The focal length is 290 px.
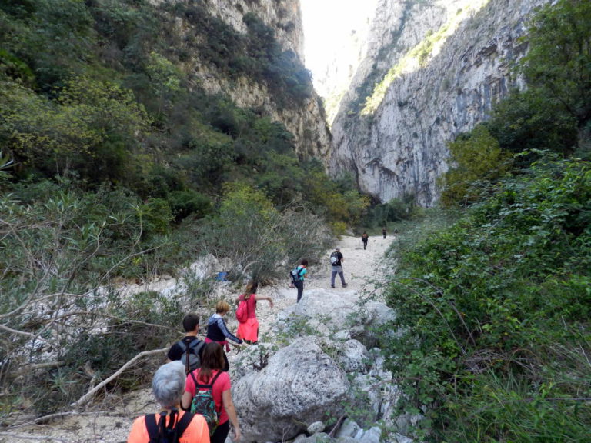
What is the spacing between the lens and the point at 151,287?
5504mm

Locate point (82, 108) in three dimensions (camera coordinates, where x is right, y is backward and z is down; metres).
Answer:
(-7.56, -10.25, -4.01)

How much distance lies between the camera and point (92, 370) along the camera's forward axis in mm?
3395

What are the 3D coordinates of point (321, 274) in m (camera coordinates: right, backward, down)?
(1.01, -11.26, 2.09)

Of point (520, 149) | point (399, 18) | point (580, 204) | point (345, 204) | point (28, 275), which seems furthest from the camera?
point (399, 18)

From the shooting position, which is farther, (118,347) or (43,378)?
(118,347)

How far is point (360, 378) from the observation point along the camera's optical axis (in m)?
3.09

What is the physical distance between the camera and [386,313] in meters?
4.49

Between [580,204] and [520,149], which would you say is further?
[520,149]

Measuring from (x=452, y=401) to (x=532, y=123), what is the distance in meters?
11.8

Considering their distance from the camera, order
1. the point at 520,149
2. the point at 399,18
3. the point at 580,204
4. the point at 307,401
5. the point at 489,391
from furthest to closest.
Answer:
the point at 399,18, the point at 520,149, the point at 580,204, the point at 307,401, the point at 489,391

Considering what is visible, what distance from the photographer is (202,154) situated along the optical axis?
1727 centimetres

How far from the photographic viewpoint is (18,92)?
975 cm

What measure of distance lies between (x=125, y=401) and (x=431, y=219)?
383 inches

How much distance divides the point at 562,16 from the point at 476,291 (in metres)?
10.9

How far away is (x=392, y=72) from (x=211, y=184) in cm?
4854

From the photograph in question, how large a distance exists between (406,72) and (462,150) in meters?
42.8

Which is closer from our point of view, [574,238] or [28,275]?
[574,238]

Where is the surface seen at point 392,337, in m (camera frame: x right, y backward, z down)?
(0.93, -2.79, 1.12)

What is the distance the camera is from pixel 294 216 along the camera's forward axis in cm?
1207

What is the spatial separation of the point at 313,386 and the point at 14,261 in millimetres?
4302

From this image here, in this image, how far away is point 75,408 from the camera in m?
2.87

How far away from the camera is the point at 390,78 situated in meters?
51.8
